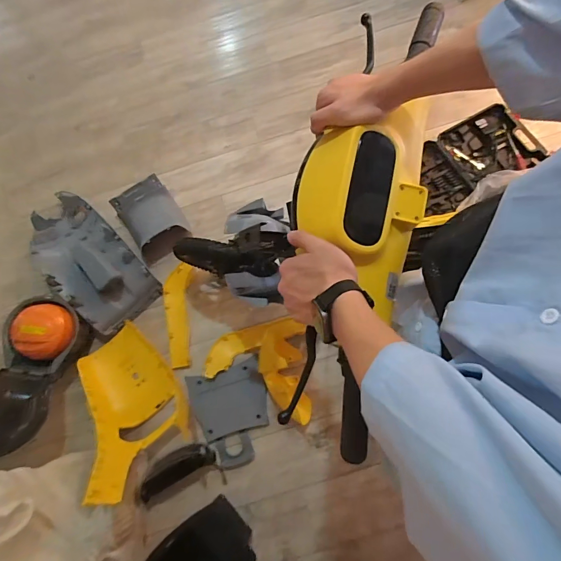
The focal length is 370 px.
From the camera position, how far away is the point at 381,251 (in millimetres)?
462

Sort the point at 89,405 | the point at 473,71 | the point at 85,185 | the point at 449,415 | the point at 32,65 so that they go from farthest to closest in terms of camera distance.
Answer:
the point at 32,65, the point at 85,185, the point at 89,405, the point at 473,71, the point at 449,415

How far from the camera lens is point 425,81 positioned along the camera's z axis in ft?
1.354

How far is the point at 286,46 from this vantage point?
1884 mm

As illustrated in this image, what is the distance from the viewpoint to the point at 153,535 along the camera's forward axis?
4.221ft

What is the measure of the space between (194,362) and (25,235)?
3.134 ft

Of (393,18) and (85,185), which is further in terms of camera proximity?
(393,18)

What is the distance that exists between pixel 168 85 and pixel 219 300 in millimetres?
1121

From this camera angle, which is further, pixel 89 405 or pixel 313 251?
pixel 89 405

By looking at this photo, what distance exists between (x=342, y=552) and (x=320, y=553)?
2.96 inches

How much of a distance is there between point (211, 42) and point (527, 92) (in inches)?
75.27

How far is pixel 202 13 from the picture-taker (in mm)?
2032

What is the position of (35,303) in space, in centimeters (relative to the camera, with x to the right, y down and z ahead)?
(-91.1, 8.7, 137.8)

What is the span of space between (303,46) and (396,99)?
1.734 metres

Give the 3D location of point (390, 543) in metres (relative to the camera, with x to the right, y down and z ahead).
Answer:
(0.355, 0.849, 1.195)

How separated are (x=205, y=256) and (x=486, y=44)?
0.978 meters

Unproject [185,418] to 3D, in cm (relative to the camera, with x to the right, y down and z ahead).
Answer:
(-34.7, 50.3, 135.0)

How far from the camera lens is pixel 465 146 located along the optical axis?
1603 millimetres

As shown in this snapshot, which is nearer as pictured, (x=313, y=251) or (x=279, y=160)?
(x=313, y=251)

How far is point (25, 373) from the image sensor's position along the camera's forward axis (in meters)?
1.288

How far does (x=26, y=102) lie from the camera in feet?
5.742

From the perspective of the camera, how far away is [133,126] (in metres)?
1.756

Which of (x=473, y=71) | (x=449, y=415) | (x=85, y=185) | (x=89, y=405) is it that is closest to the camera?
(x=449, y=415)
